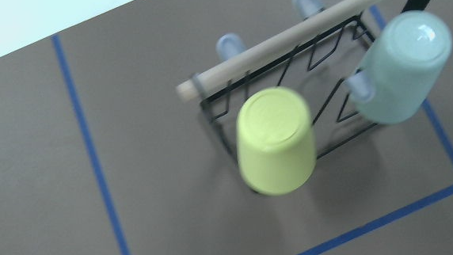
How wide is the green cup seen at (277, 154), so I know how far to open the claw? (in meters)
Maybe 0.064 m.

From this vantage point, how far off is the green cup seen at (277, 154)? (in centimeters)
29.0 cm.

